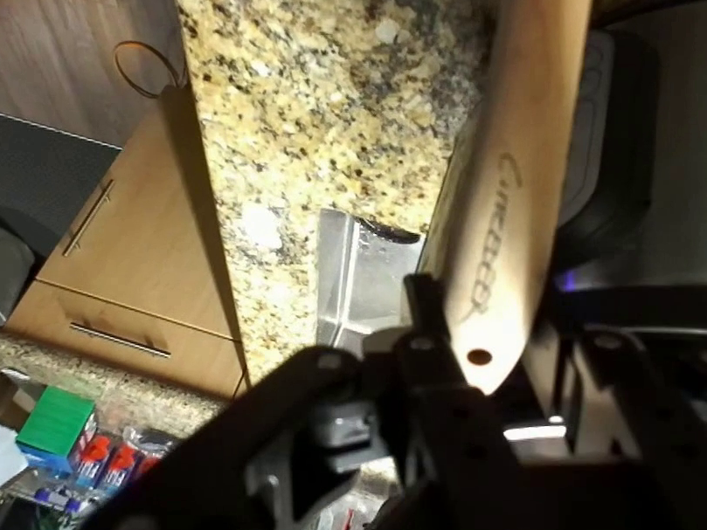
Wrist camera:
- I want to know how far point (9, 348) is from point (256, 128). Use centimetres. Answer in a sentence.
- The direct distance between point (9, 348) and point (256, 128) works out to 97.3 centimetres.
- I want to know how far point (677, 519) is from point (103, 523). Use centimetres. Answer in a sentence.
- The direct distance between point (677, 519) and point (103, 523) works out to 7.1 centimetres.
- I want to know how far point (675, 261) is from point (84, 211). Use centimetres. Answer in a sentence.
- The direct distance between point (675, 261) and point (84, 211) works out to 138.0 centimetres.
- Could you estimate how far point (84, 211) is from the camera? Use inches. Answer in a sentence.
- The estimated depth of point (84, 211) from the camera is 54.6 inches.
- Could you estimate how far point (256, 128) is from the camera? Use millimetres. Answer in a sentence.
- Point (256, 128) lies at roughly 460 millimetres from the camera.
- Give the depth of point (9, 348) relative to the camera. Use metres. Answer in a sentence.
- Point (9, 348) is at a depth of 1.206 metres.
